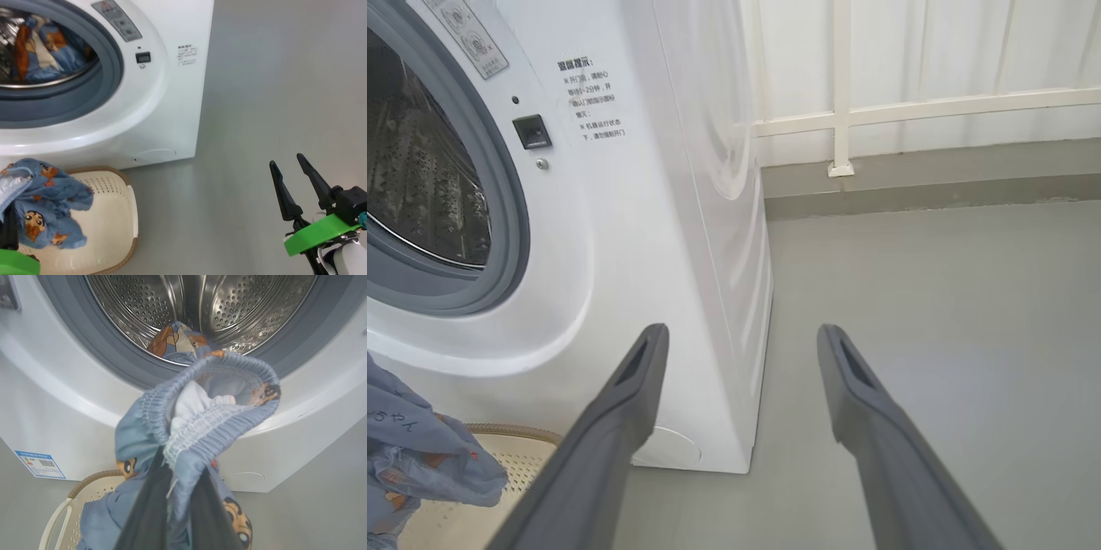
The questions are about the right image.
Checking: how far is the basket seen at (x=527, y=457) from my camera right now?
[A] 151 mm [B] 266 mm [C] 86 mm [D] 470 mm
D
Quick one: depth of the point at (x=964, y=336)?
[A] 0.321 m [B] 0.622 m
B
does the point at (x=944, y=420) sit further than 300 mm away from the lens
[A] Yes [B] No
A
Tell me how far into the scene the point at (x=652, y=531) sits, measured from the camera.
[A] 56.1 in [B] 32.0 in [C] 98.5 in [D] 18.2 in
D
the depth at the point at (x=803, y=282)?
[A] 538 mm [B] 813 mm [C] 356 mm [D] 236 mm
B
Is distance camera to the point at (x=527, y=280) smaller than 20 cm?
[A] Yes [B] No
B
